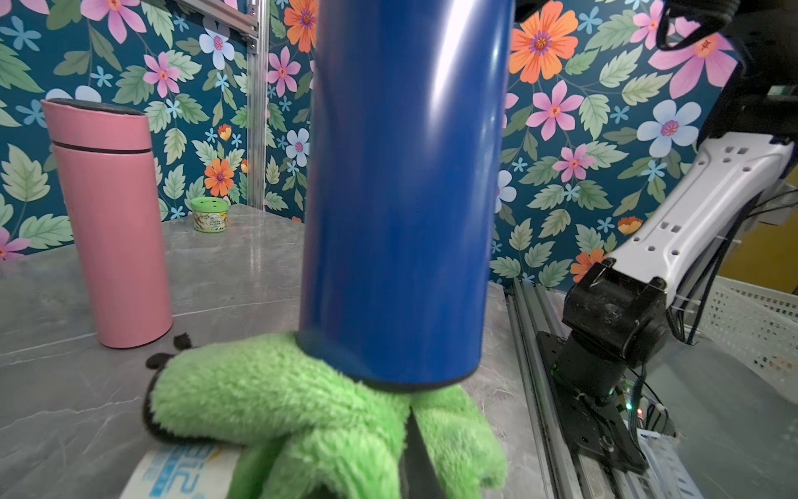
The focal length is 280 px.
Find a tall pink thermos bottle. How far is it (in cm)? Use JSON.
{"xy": [98, 134], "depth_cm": 22.3}
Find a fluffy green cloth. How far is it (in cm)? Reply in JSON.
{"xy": [247, 392], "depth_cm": 7.3}
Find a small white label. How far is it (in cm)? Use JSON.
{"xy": [181, 480], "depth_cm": 7.1}
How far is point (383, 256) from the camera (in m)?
0.072
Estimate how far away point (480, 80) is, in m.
0.073
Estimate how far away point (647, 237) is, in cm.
29.6
